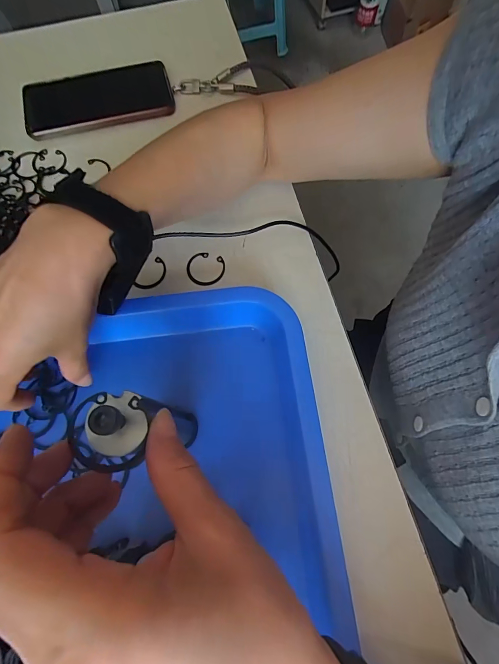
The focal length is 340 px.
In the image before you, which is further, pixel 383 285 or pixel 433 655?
pixel 383 285

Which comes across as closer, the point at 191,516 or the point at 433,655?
the point at 191,516

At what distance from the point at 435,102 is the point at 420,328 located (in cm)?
14.0

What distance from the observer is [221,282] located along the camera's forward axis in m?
0.325

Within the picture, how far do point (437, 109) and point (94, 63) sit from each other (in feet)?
1.522

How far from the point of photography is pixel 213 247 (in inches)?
13.11

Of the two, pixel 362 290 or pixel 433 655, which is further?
pixel 362 290

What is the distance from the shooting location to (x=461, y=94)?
17.8cm

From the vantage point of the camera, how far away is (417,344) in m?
0.254

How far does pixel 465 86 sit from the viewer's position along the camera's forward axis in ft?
0.575

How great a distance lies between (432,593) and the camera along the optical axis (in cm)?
24.4

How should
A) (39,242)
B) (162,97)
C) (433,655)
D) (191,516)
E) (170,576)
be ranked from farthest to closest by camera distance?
(162,97) > (433,655) > (39,242) > (191,516) > (170,576)

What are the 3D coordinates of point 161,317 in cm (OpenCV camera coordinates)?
(-7.4, -1.2, 28.8)

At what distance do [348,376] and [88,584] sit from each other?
0.797 feet

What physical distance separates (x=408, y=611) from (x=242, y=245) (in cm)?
31.6

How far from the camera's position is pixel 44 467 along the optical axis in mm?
138

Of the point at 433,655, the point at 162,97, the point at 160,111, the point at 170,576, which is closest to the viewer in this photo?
the point at 170,576

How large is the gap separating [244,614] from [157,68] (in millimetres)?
499

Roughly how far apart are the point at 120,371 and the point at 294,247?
0.197m

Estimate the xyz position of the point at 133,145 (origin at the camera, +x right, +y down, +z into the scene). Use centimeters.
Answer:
(-12.8, -20.8, 38.3)

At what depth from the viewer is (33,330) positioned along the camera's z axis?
0.202 meters

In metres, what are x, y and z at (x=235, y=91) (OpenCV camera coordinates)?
(-0.015, -0.275, 0.393)

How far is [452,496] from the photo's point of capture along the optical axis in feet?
0.770
